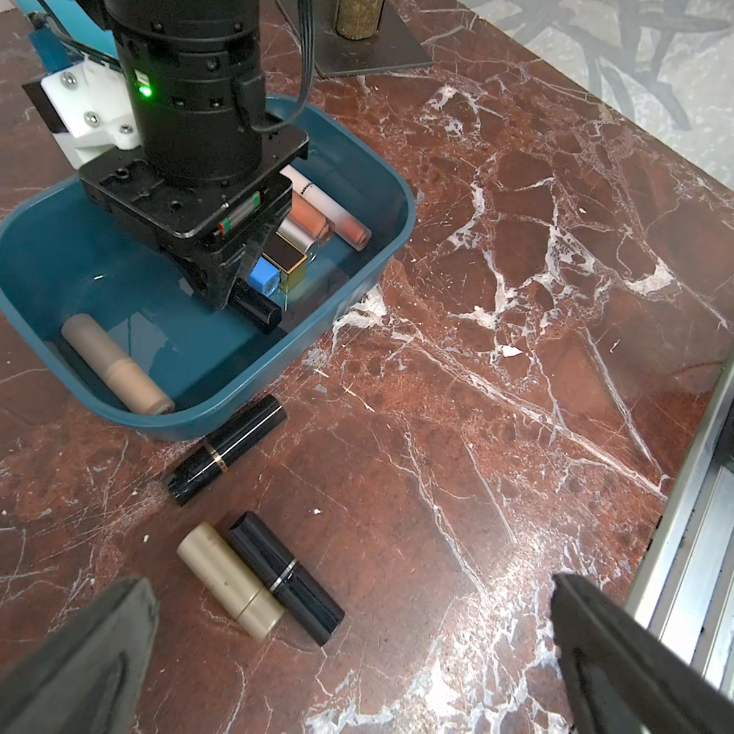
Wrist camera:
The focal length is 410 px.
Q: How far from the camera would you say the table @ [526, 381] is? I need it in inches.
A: roughly 12.8 inches
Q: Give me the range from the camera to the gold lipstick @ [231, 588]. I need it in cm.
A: roughly 21.6 centimeters
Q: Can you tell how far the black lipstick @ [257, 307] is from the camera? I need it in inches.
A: roughly 11.2 inches
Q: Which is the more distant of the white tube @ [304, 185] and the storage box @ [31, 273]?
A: the white tube
